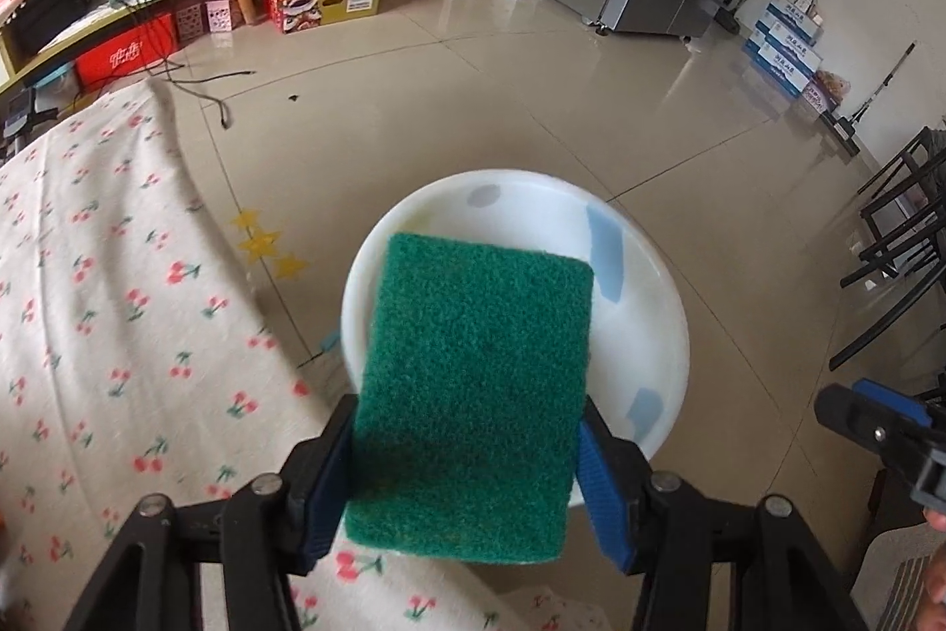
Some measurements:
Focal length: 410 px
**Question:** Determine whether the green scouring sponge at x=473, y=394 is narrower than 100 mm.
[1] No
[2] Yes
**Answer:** [2] Yes

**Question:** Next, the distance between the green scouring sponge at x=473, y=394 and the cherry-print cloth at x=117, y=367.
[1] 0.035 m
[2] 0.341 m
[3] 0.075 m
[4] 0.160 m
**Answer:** [4] 0.160 m

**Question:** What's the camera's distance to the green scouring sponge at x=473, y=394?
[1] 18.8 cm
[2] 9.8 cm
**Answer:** [2] 9.8 cm

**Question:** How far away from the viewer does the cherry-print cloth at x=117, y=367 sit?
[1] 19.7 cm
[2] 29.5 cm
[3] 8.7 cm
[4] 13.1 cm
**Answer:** [4] 13.1 cm

